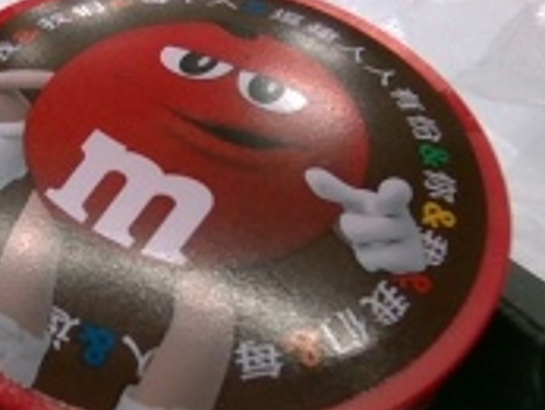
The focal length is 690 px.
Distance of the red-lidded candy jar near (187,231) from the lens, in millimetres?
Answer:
About 68 mm from the camera.
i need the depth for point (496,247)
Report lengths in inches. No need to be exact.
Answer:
The camera is 3 in from point (496,247).
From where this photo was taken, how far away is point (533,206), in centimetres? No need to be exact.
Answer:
Maybe 24 cm.
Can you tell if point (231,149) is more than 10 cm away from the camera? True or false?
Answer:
false
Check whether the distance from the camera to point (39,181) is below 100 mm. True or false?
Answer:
true
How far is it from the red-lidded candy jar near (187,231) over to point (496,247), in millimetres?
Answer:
approx 31 mm
